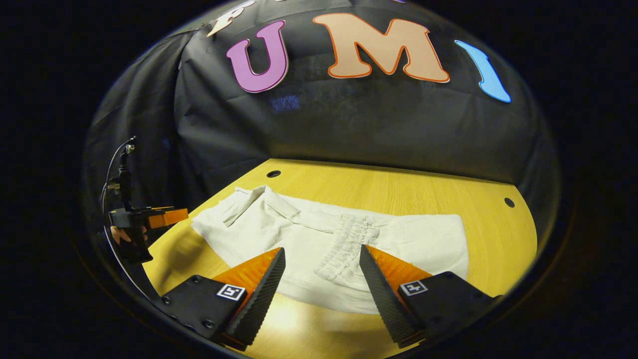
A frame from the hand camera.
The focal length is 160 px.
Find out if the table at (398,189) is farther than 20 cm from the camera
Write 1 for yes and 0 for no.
1
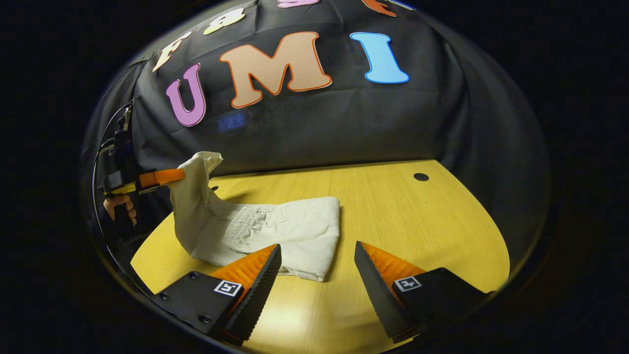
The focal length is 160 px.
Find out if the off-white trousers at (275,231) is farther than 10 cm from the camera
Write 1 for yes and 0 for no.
1
